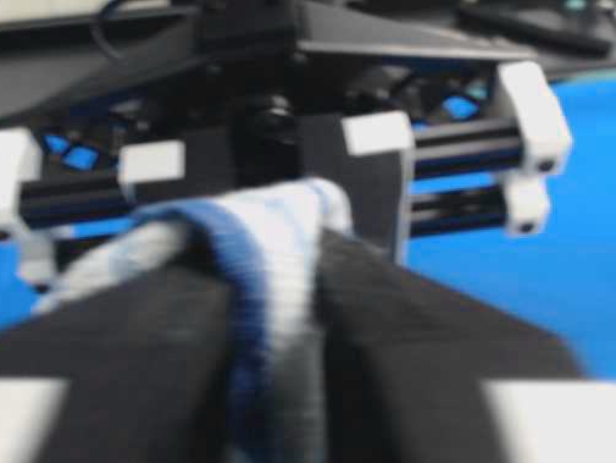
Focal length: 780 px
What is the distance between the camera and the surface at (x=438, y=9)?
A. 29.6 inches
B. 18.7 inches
A. 29.6 inches
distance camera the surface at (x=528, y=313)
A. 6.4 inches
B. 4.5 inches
B. 4.5 inches
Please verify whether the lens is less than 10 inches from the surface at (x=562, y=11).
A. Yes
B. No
B. No
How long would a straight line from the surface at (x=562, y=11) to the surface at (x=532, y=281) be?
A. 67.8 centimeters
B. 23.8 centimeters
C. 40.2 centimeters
A. 67.8 centimeters
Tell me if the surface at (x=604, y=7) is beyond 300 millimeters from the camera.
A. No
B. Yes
B. Yes
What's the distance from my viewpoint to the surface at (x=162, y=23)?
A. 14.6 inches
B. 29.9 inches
B. 29.9 inches
